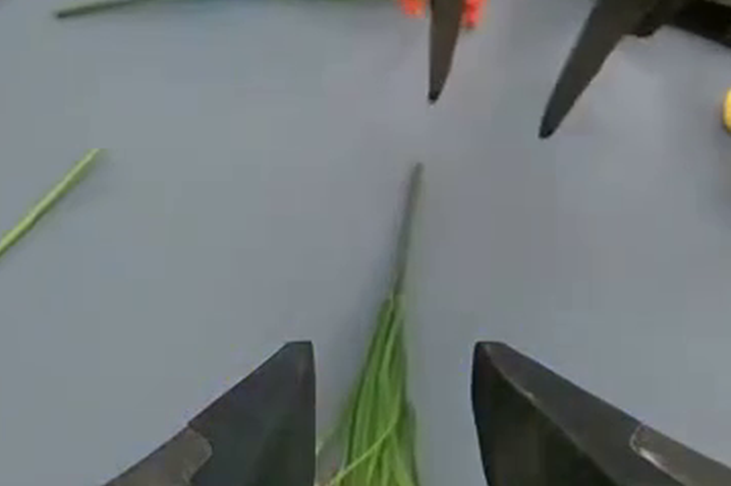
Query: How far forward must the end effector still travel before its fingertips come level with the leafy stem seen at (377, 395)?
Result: ~0.165 m
